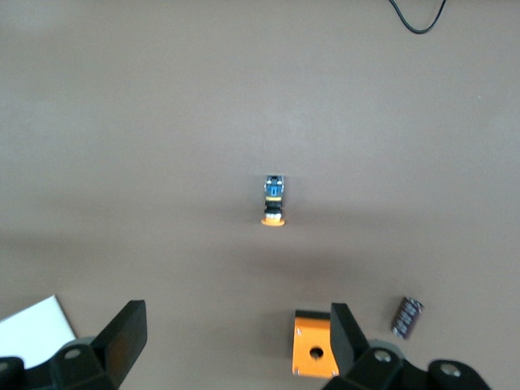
### I'd like the distance from the camera to the orange block at (313, 357).
A: 0.49 m
B: 0.23 m
C: 2.12 m
D: 1.02 m
A

### Which way should I jog the tool to line it up with the orange block at (313, 357), left or right?
A: left
B: right
B

### which way in the cam pic up or down so the jaws face the orange block at (313, 357)
A: up
B: down
B

